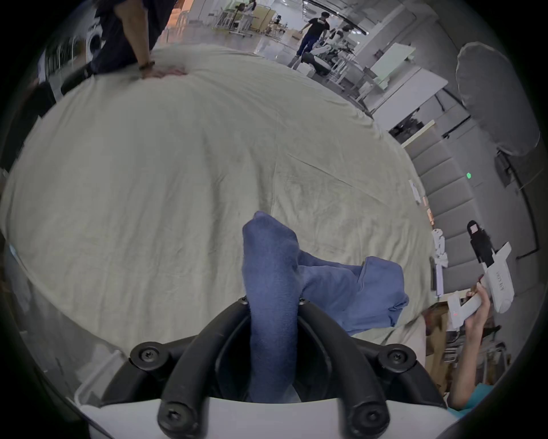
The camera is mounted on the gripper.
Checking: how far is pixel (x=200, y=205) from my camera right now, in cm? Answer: 21.0 cm
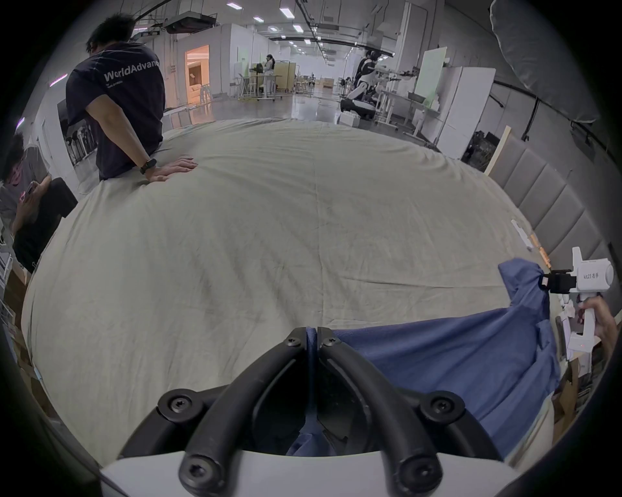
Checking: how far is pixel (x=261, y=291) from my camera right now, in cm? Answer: 20.2 cm
